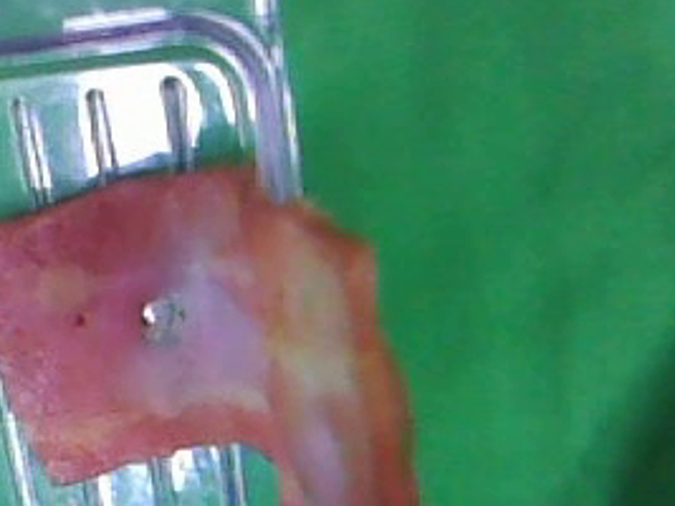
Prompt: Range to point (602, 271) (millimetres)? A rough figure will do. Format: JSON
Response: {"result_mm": 186}

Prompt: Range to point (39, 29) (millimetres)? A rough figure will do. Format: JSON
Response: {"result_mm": 177}

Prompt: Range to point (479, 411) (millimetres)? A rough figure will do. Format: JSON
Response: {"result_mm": 191}

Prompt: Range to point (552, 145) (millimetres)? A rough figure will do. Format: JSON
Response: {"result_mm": 182}

